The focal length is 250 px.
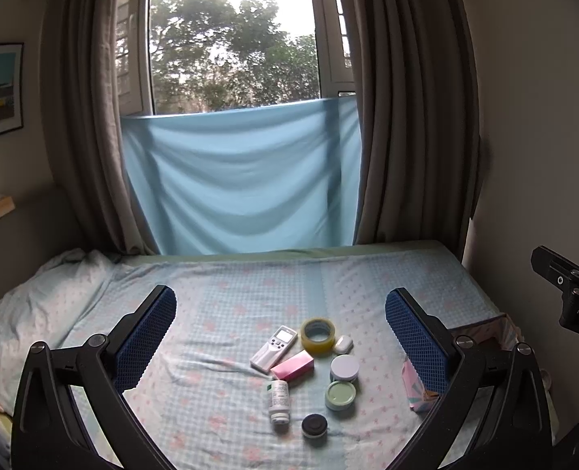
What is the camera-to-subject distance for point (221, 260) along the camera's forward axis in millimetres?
1031

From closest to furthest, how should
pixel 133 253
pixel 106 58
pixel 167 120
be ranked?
pixel 106 58 < pixel 167 120 < pixel 133 253

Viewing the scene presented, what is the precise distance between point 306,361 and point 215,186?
3.013ft

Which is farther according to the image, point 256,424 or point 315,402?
point 315,402

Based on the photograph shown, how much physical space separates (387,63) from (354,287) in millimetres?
839

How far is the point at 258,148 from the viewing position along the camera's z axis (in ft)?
3.592

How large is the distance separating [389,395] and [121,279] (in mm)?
1086

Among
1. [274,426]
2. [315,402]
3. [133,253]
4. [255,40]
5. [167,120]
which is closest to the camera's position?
[274,426]

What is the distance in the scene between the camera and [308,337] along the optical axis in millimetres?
676

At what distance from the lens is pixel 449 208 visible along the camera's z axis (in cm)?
98.4

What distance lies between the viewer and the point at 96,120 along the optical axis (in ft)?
2.496

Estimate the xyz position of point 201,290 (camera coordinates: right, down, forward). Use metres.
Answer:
(-0.327, 0.210, 0.877)

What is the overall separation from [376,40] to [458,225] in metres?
0.881

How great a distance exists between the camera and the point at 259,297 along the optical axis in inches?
32.96

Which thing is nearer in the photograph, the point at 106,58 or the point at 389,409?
the point at 389,409

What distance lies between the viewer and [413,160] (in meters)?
0.918

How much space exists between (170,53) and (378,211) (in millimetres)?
1259

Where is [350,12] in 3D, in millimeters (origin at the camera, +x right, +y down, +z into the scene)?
(257, -883, 679)

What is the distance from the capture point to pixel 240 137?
107.3cm

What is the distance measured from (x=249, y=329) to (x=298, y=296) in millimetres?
208

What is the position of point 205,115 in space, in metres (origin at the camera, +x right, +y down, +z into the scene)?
(-0.392, -0.551, 1.023)

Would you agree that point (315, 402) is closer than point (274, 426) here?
No

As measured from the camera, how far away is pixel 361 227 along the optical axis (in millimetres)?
1083
